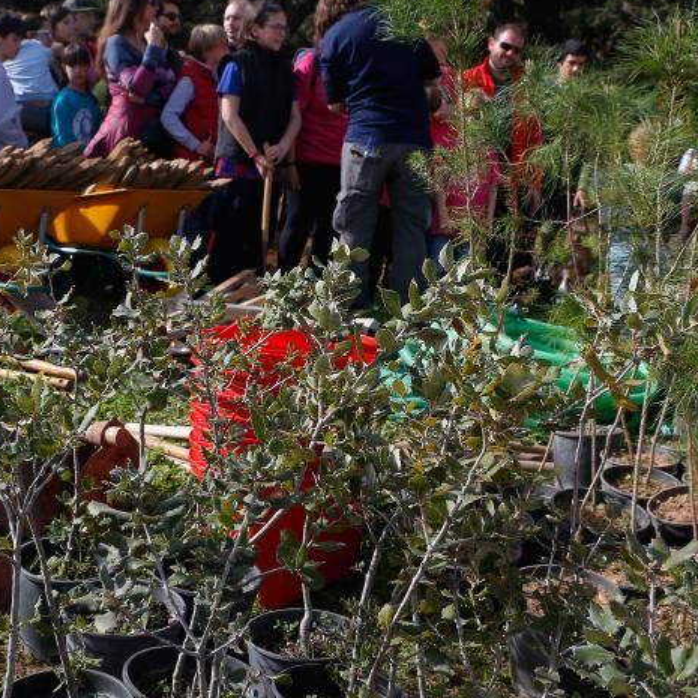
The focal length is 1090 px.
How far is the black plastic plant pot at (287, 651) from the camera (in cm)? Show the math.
Opposite edges: (246, 647), (349, 626)
Physical size ≈ 24.2 cm
Apparent size = √((349 − 246)² + (647 − 626)²) = 105 px
Distance = focal length × physical size ÷ apparent size = 1090 × 24.2 ÷ 105 = 251.2 cm
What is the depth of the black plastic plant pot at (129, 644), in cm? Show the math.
Opposite edges: (70, 651), (183, 598)
Physical size ≈ 29.4 cm
Apparent size = √((183 − 70)² + (651 − 598)²) = 125 px
Distance = focal length × physical size ÷ apparent size = 1090 × 29.4 ÷ 125 = 256.4 cm
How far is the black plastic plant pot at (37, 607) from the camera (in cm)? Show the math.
Opposite edges: (56, 546), (30, 655)
Physical size ≈ 28.9 cm
Apparent size = √((56 − 30)² + (655 − 546)²) = 112 px
Distance = focal length × physical size ÷ apparent size = 1090 × 28.9 ÷ 112 = 281.3 cm
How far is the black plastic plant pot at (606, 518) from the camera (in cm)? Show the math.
Opposite edges: (550, 515), (649, 518)
Physical size ≈ 32.9 cm
Apparent size = √((649 − 550)² + (518 − 515)²) = 99 px
Distance = focal length × physical size ÷ apparent size = 1090 × 32.9 ÷ 99 = 362.2 cm
